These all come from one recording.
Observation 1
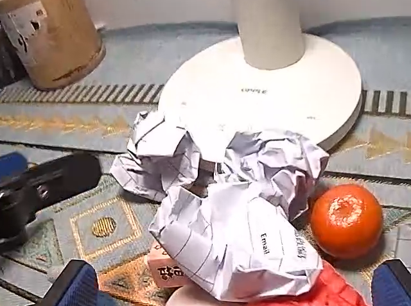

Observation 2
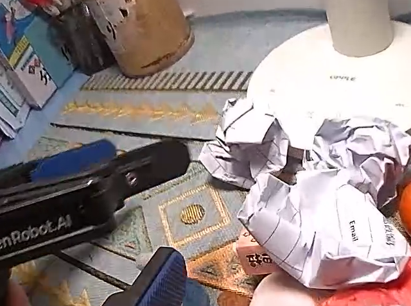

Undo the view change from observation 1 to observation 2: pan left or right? right
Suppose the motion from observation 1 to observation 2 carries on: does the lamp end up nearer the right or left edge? right
